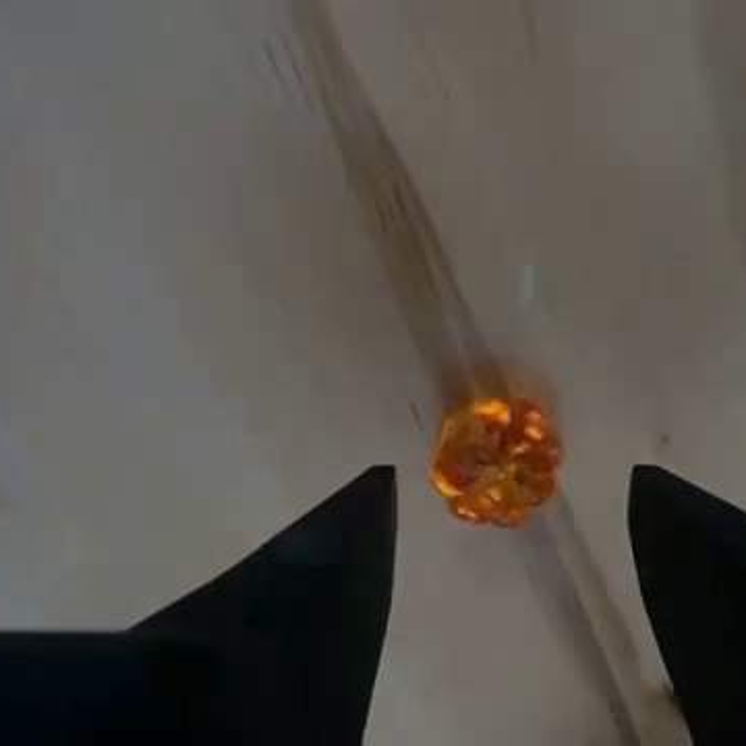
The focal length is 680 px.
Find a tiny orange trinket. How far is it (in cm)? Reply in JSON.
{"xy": [498, 444], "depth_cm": 11.9}
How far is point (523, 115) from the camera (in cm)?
9.8
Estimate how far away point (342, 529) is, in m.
0.079
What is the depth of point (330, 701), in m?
0.068
